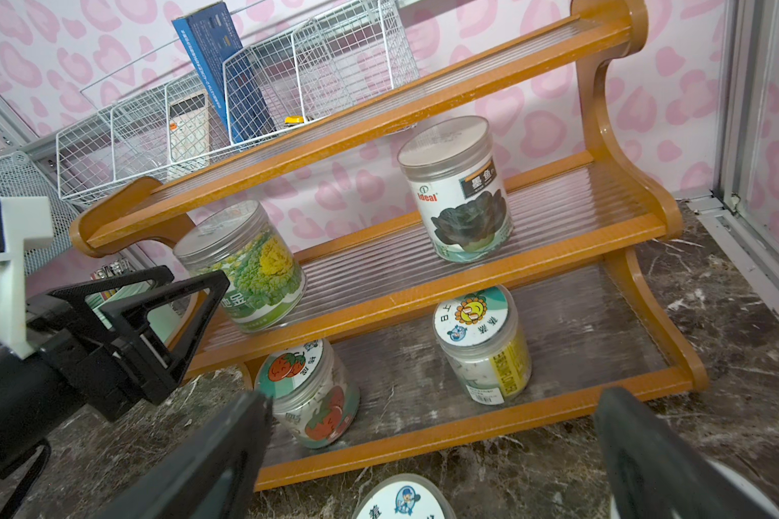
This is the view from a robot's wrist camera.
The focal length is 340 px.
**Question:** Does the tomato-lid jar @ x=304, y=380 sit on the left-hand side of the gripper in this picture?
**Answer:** yes

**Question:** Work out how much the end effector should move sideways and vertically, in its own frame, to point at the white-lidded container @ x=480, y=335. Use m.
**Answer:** Move 0.047 m to the right and 0.146 m down.

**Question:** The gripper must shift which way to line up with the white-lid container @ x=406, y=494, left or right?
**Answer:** That's left.

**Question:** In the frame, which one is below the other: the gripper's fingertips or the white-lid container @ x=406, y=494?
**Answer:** In the frame, the white-lid container @ x=406, y=494 is below the gripper's fingertips.

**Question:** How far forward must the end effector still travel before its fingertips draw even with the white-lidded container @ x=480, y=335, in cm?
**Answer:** 17.5 cm along the approach axis.

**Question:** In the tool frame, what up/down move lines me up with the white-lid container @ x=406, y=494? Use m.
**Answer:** In the gripper's own frame, the vertical correction needed to align with the white-lid container @ x=406, y=494 is 0.198 m down.

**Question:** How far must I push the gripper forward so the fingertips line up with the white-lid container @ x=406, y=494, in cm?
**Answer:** 7.7 cm ahead.

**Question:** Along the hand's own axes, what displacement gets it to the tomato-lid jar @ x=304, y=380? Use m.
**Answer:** Using the gripper's own axes, the move from the fingertips to the tomato-lid jar @ x=304, y=380 is 0.128 m to the left, 0.208 m down and 0.177 m forward.

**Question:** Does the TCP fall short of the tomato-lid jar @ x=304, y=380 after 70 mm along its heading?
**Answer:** yes

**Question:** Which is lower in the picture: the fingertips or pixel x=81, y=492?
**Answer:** Pixel x=81, y=492 is lower in the picture.

